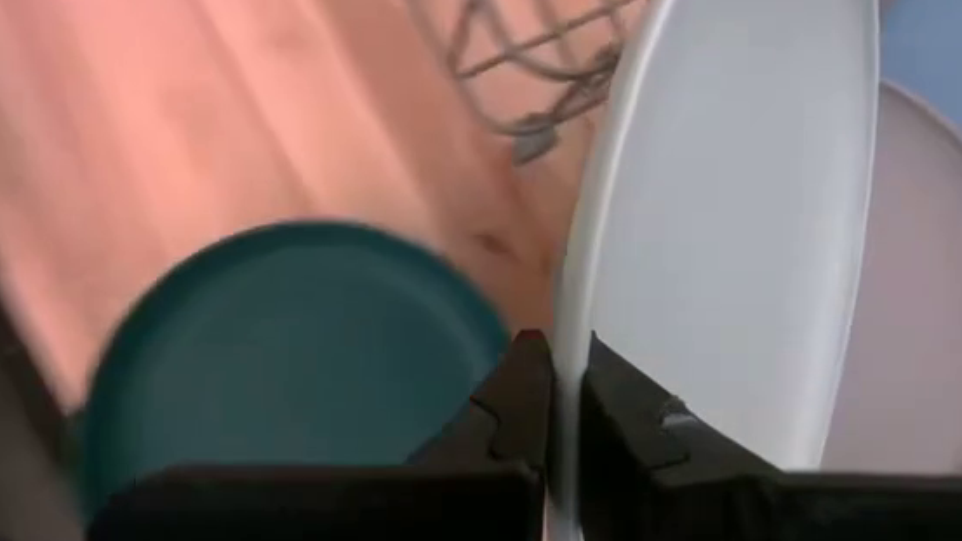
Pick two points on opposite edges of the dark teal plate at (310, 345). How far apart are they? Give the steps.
True size: about 18.7 cm
Opposite edges: (95, 381), (497, 319)
Size in the image = sqrt((497 - 95)^2 + (381 - 319)^2) = 407 px
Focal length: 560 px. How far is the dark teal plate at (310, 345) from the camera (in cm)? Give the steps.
Depth = focal length * true size / size in the image = 560 * 18.7 / 407 = 25.7 cm
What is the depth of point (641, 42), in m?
0.092
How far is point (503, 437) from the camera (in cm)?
6.3
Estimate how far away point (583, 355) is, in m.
0.086
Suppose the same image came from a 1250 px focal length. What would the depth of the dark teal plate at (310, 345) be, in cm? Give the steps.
Depth = focal length * true size / size in the image = 1250 * 18.7 / 407 = 57.4 cm
